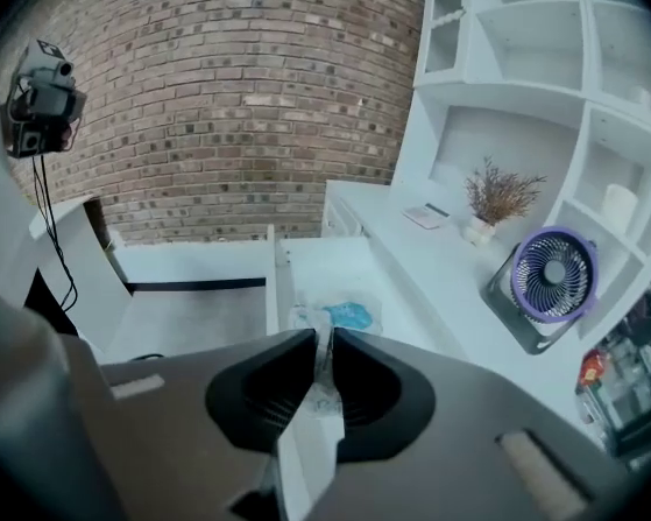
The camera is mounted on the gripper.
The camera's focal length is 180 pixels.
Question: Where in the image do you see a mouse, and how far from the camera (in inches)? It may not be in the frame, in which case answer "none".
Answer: none

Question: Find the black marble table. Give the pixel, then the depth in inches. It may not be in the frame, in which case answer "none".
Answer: none

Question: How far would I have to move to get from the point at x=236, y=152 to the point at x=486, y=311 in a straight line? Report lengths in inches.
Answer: 41

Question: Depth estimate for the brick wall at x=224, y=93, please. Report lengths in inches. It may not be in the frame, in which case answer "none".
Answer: 20

